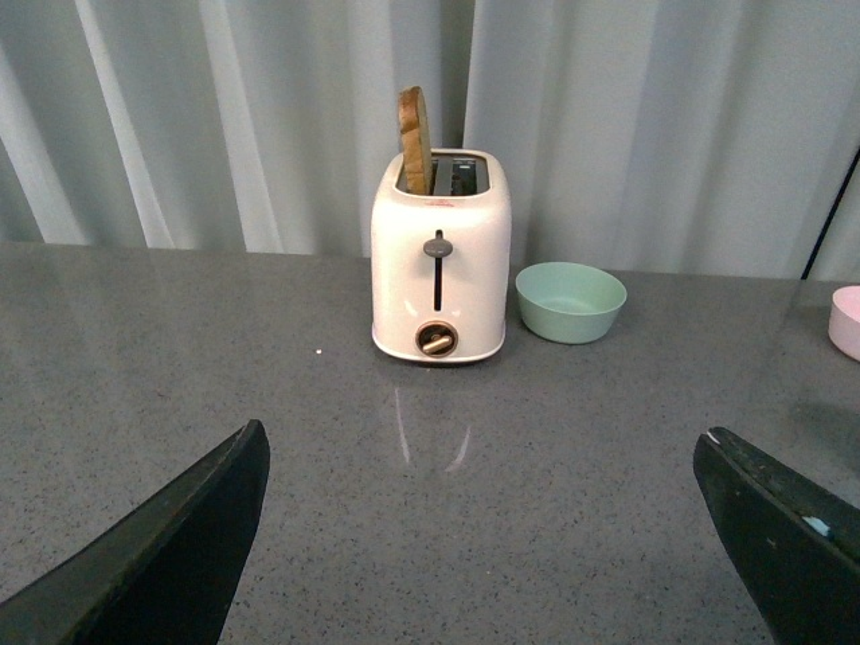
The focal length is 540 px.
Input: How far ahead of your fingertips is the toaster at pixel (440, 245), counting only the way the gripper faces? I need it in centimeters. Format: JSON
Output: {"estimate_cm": 33.3}
